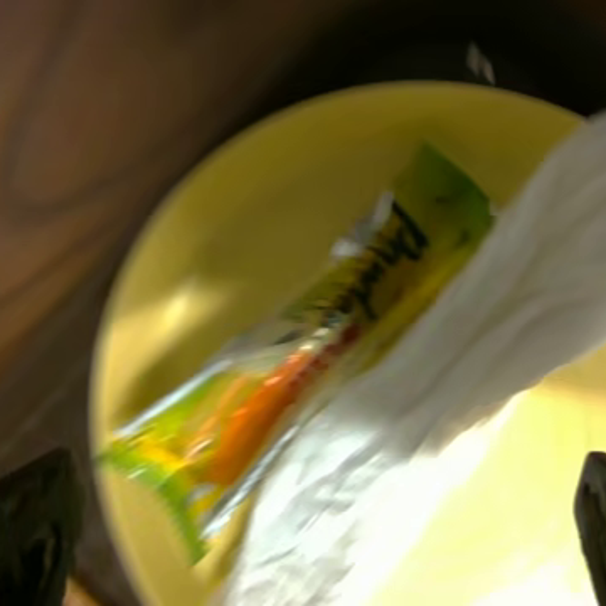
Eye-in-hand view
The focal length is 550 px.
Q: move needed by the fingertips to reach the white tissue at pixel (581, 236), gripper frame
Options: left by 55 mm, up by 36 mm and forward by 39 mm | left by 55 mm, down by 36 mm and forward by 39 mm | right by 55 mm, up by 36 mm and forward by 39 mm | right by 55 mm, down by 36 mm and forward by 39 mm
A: right by 55 mm, up by 36 mm and forward by 39 mm
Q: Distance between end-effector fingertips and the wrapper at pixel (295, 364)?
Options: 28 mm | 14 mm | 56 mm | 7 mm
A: 56 mm
